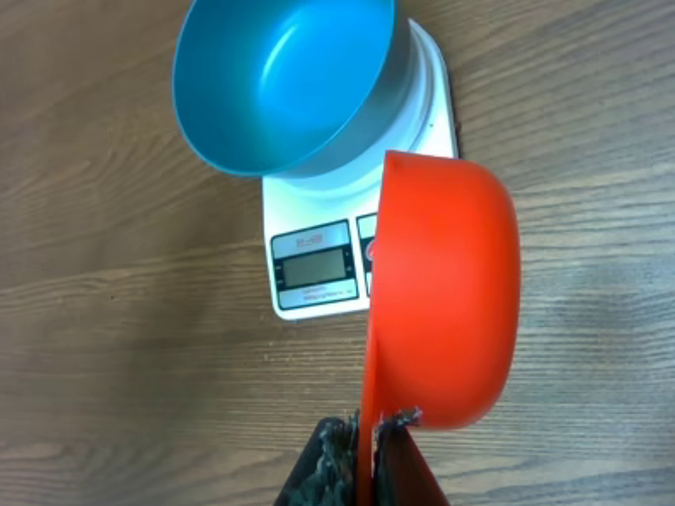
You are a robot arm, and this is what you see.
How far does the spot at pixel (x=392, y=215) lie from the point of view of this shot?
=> 0.102m
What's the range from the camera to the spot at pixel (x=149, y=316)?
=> 0.502m
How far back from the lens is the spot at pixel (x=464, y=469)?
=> 0.337m
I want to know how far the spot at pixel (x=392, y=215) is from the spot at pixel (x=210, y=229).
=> 0.396m
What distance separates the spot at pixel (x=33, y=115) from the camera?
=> 0.655m
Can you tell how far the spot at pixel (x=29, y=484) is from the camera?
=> 0.551m
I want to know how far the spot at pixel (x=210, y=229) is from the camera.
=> 0.480m
